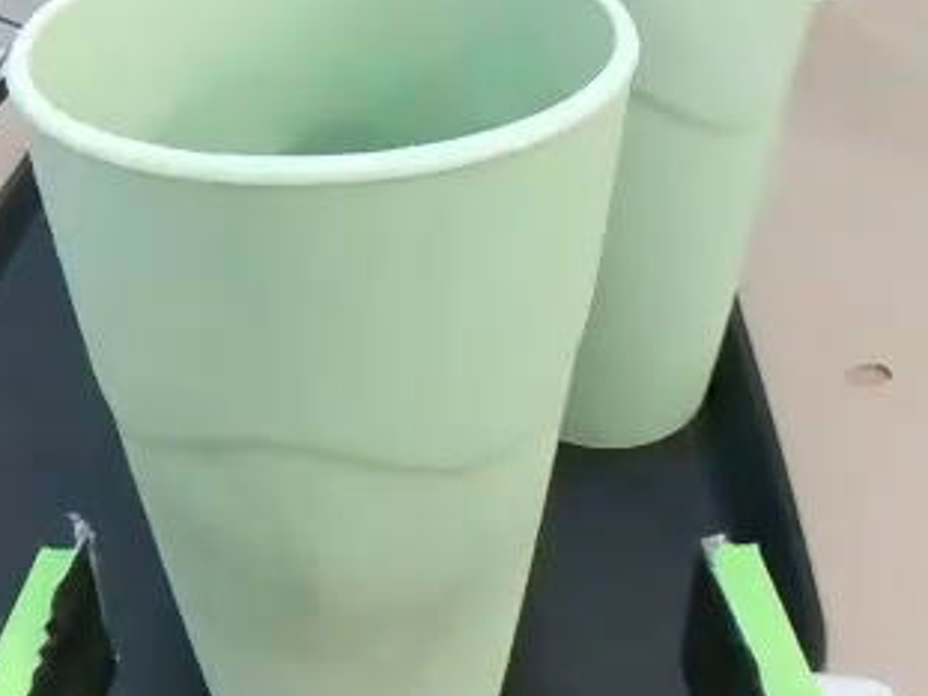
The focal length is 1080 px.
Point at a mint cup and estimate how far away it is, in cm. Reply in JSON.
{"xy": [290, 330], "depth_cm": 12.6}
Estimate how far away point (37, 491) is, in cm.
28.9
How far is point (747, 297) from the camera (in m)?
0.36
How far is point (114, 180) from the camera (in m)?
0.12
